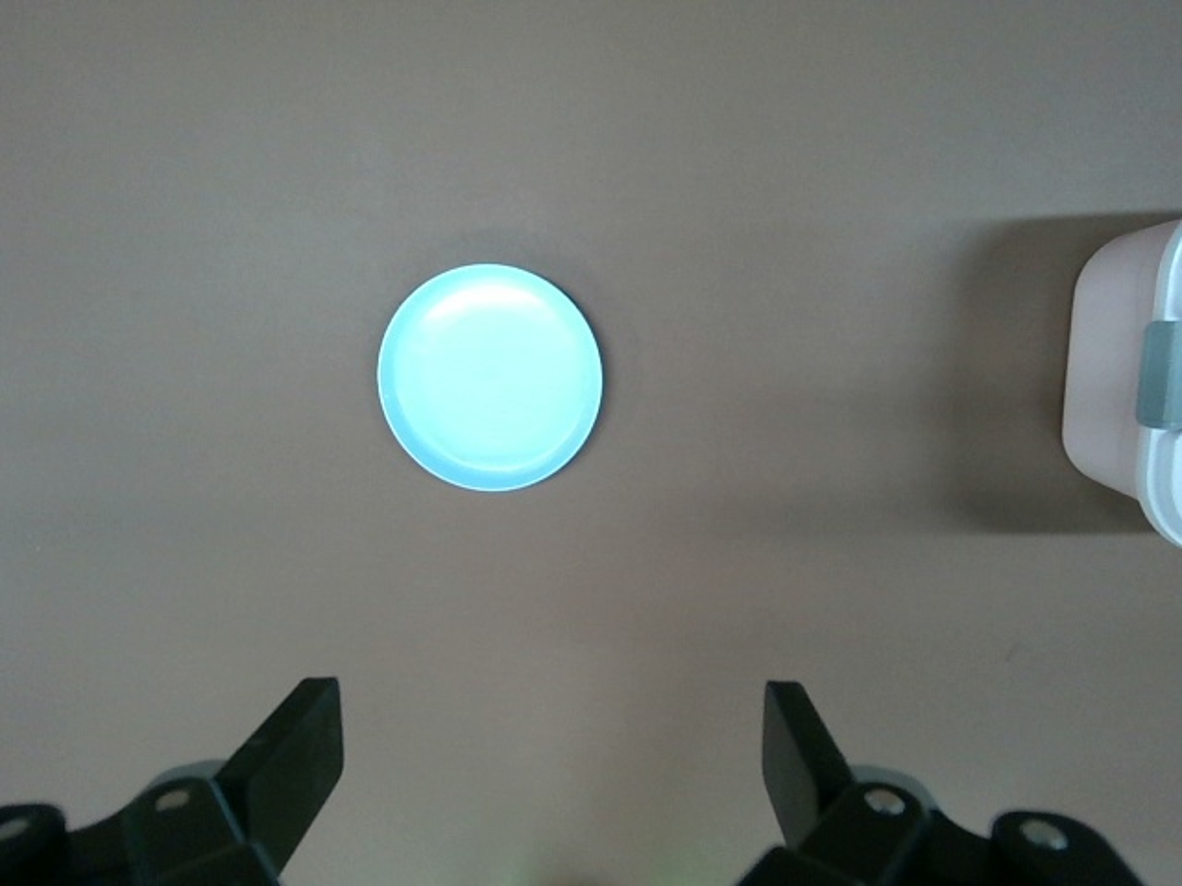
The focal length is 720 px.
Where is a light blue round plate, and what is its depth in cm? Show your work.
Pixel: (492, 375)
Opposite edges: (490, 264), (490, 491)
Apparent size = 491 - 264 = 227 px
Actual size ≈ 18.5 cm
Depth = focal length · actual size / apparent size = 720 · 18.5 / 227 = 58.7 cm
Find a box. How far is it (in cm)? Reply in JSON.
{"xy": [1127, 379], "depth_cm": 47.3}
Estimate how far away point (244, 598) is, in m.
0.650
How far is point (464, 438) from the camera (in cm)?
60.4
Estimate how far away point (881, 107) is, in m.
0.544
